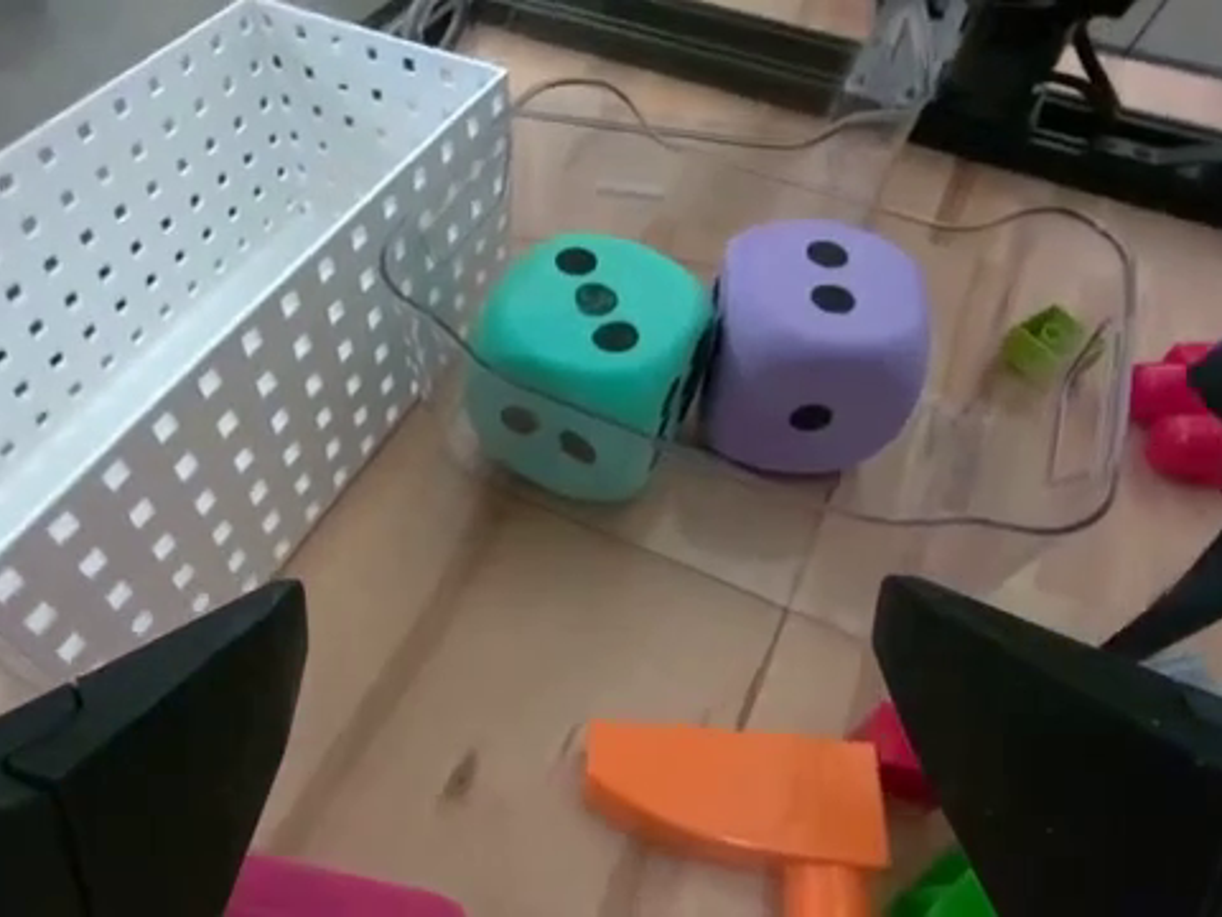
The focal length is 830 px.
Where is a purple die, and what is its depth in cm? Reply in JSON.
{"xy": [815, 383], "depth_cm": 32.5}
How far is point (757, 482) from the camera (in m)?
0.369
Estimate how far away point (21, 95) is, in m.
2.031
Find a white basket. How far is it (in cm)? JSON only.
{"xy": [64, 396], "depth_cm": 37.2}
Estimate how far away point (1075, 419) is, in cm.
39.6
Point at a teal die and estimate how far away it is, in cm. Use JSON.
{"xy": [596, 319], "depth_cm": 31.3}
